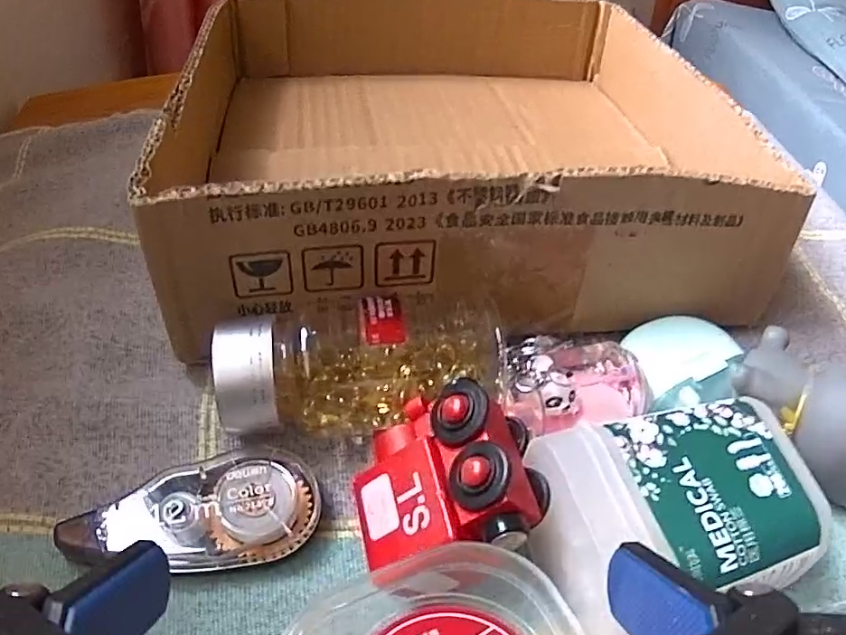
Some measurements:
Does a rightward nudge carry the silver cap @ (244, 382) away from the centre or toward the centre of the image?
=> toward the centre
Rotate the picture 90 degrees clockwise. Does the pink toy @ (556, 382) end up below or above the silver cap @ (244, 382)?
=> below
Which image direction, left or right, takes a centred tool toward the pink toy @ (556, 382)?
=> right
